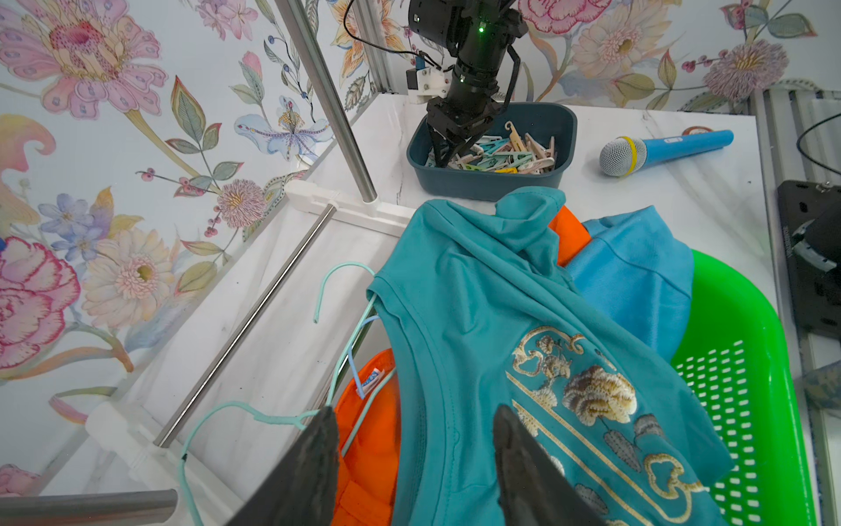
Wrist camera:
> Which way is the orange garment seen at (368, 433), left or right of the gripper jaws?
Left.
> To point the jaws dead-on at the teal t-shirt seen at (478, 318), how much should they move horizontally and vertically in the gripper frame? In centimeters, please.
5 centimeters to the right, 6 centimeters down.
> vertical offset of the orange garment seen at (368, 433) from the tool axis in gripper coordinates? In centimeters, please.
12 centimeters down.
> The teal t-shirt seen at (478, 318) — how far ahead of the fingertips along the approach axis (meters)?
0.13 meters.
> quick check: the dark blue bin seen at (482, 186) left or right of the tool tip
Right.
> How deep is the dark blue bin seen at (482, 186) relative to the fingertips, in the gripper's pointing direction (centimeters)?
37 centimeters.
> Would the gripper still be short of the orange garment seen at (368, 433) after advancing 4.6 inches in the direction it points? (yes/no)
No.
